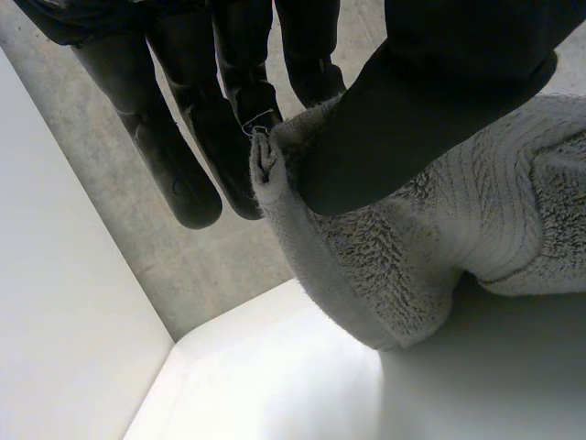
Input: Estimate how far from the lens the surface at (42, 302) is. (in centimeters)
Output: Along the camera's viewing axis, the surface at (42, 302) is 40.0 cm out.
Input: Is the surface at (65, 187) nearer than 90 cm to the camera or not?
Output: Yep.
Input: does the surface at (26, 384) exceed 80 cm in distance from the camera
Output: Nope.
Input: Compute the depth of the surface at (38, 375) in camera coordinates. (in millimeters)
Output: Relative to the camera, the surface at (38, 375) sits at a depth of 351 mm.
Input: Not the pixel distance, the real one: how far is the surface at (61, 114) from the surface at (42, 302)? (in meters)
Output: From the surface at (61, 114) to the surface at (42, 302) it is 0.353 m.
